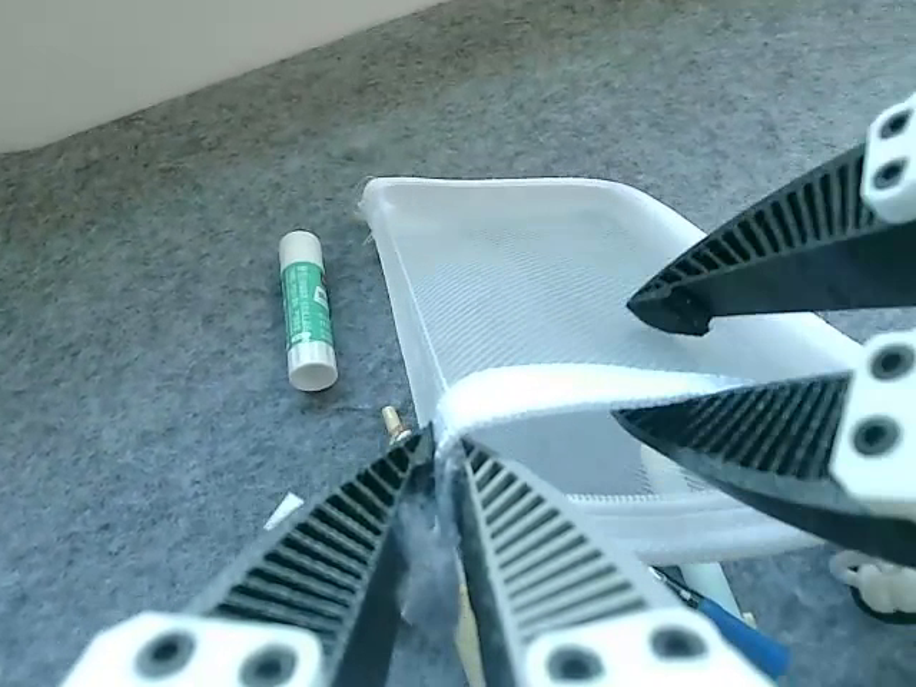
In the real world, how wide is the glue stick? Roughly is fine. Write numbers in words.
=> Two centimetres
